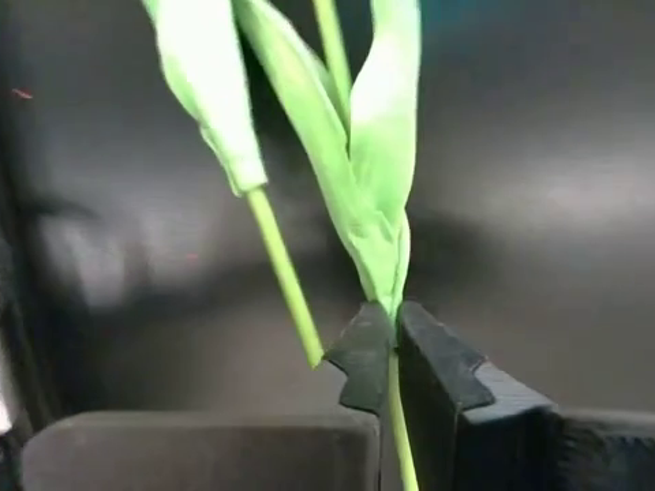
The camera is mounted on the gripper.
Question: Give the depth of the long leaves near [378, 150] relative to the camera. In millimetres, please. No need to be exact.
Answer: 112

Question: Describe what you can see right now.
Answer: Green leafy stems, which look artificial, are in front of a dark, shiny surface, and one of them is held between the dark jaws of my gripper.

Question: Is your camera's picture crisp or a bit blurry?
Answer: A bit blurry

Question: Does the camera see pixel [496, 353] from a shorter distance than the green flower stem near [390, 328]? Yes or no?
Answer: No.

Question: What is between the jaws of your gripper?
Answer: A green stem with leaves is between the jaws.

